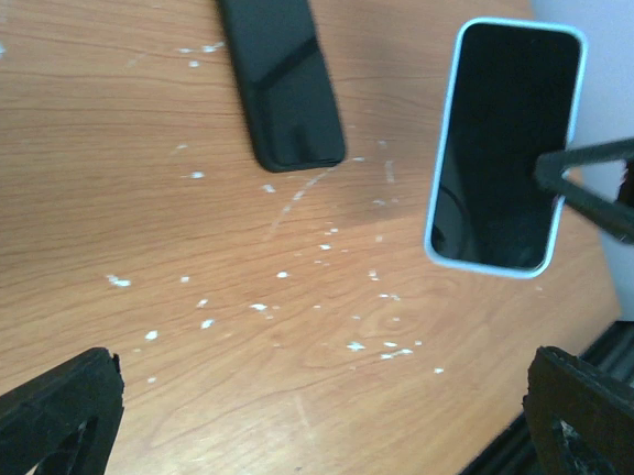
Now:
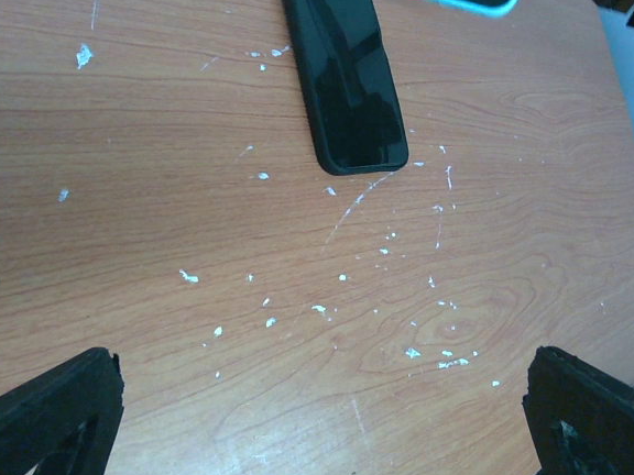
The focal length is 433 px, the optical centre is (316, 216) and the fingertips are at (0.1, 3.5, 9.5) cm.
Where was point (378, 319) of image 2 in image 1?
[319, 314]
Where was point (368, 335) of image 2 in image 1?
[310, 331]
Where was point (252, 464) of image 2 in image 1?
[191, 468]
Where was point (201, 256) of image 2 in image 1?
[132, 260]
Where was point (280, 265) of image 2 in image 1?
[216, 265]
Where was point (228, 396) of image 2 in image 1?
[164, 401]
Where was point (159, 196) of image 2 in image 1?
[83, 199]
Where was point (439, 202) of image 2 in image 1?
[380, 197]
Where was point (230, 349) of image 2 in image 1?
[165, 353]
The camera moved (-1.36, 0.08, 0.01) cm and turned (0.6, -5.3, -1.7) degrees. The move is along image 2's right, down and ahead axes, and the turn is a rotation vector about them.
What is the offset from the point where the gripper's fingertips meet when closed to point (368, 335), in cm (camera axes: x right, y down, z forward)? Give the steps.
In image 1: (310, 331)
Lens distortion: small
With the camera's turn undone = (310, 331) rotated by (-0.6, 5.3, 1.7) degrees = (347, 337)
Parallax in x = 347 − 368 = -21 px
Pixels from centre = 347 − 316 = 31 px
Depth = (focal length × move right − pixels from centre × move ahead) / parallax = (433 × (-1.36) − 31 × 0.01) / (-21) = (-588.88 − 0.31) / (-21) = -589.19 / (-21) = 28.1 cm
Right of the camera = (x − centre x) × depth / focal length = (368 − 316) × 28.1 / 433 = 3.4 cm
Down from the camera = (y − centre y) × depth / focal length = (335 − 216) × 28.1 / 433 = 7.7 cm
Offset = (right, down, depth) − fingertips = (3.4, 7.7, 28.1) − (0.1, 3.5, 9.5) = (3.3, 4.2, 18.6) cm
Between the fingers? no
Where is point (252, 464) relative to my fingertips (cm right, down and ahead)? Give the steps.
In image 1: (191, 468)
Lens distortion: small
With the camera's turn undone = (191, 468) rotated by (-0.6, 5.3, 1.7) degrees = (225, 465)
Parallax in x = 225 − 252 = -27 px
Pixels from centre = 225 − 316 = -91 px
Depth = (focal length × move right − pixels from centre × move ahead) / parallax = (433 × (-1.36) − (-91) × 0.01) / (-27) = (-588.88 − (-0.91)) / (-27) = -587.97 / (-27) = 21.8 cm
Right of the camera ≈ -3.3 cm
Down from the camera ≈ 12.7 cm
Offset = (right, down, depth) − fingertips = (-3.3, 12.7, 21.8) − (0.1, 3.5, 9.5) = (-3.4, 9.2, 12.3) cm
Between the fingers? no
